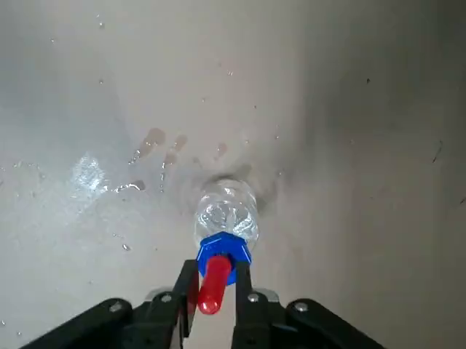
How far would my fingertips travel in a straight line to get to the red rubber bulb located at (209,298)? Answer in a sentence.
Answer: The distance from the fingertips to the red rubber bulb located at (209,298) is 1.6 centimetres.
